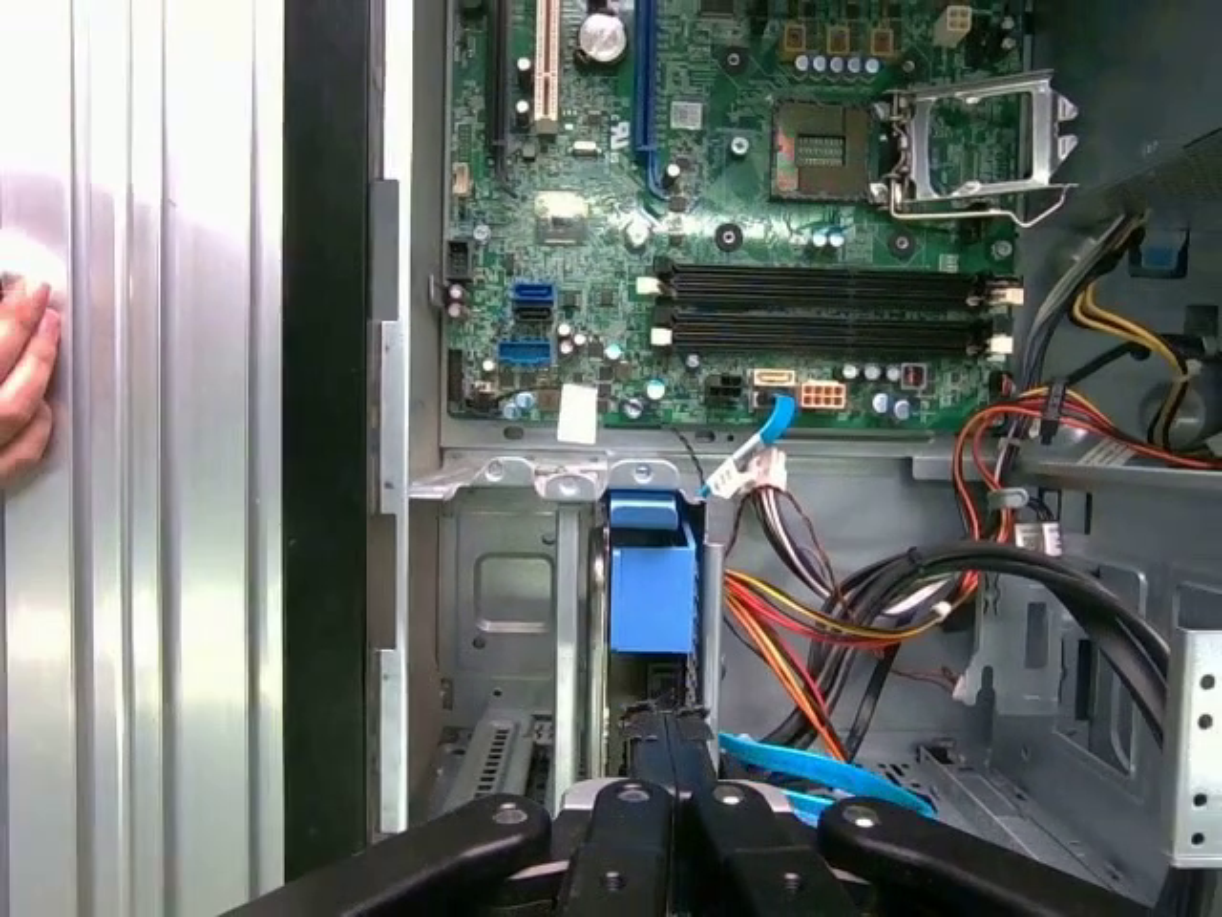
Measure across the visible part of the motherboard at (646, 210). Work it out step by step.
Physical span ≈ 23.6 cm
Edges: (448, 208), (1002, 216)
Span in pixels = √((1002 - 448)² + (216 - 208)²) = 554 px
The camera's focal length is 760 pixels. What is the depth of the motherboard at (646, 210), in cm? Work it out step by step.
Distance = focal length · physical span / span in pixels = 760 · 23.6 / 554 = 32.4 cm
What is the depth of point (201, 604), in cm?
34.3
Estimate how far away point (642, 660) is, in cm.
19.2
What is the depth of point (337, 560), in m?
0.169
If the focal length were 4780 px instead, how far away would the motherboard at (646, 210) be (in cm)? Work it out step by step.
Distance = focal length · physical span / span in pixels = 4780 · 23.6 / 554 = 203.6 cm
